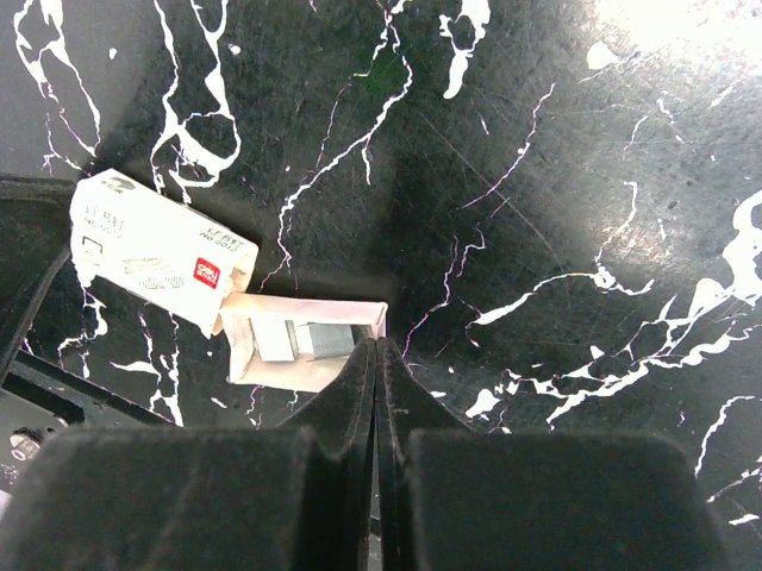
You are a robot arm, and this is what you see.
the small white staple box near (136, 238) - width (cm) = 3.2
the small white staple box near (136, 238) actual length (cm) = 5.4
